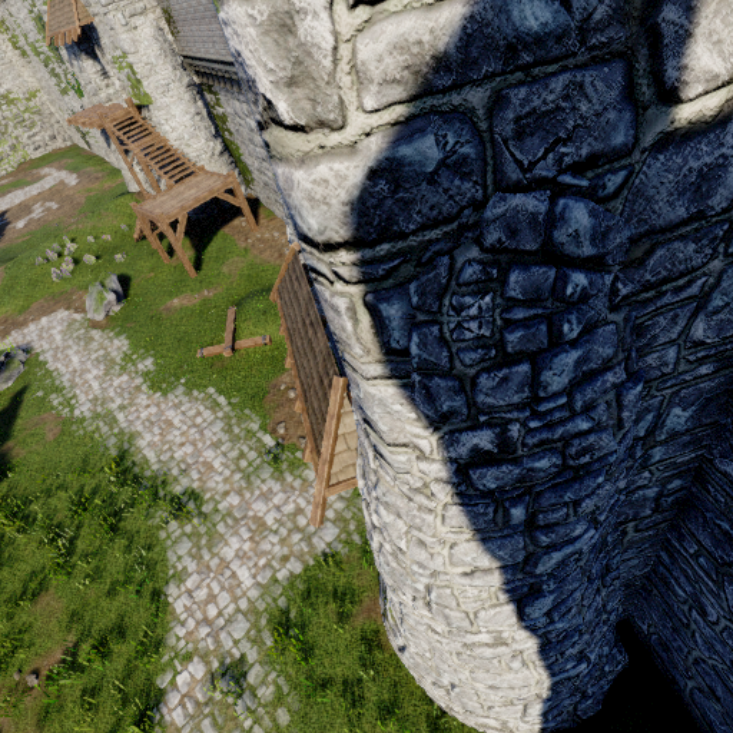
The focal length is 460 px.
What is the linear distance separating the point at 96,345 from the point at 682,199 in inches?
851

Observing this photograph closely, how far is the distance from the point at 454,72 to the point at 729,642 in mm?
7286

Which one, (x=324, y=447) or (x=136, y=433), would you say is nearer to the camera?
(x=324, y=447)

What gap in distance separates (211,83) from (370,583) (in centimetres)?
2196

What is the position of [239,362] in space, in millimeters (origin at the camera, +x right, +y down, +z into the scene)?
(-4635, -146, 16352)

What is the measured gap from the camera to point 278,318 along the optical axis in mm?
17231

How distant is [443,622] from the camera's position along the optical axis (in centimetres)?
536

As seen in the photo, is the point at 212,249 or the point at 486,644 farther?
the point at 212,249

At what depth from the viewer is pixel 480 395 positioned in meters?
3.16

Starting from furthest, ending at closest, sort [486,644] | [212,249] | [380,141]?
[212,249] > [486,644] > [380,141]

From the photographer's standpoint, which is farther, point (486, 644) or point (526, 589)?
point (486, 644)

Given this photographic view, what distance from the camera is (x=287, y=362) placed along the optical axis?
9445 mm

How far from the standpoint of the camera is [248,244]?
22.2 metres

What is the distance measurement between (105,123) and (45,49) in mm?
23286

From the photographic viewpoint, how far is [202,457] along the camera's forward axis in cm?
1363

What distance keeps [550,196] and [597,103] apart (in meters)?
0.46

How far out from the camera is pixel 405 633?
694 centimetres

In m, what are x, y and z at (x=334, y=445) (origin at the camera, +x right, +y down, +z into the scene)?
(-0.48, 1.12, 6.49)

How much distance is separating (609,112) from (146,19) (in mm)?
25585

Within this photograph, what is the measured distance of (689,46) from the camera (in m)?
2.24

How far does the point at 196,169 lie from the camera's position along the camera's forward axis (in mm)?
22287

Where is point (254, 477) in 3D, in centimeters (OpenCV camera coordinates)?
(-318, 309, 1270)

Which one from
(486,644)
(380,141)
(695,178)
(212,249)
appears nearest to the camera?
(380,141)
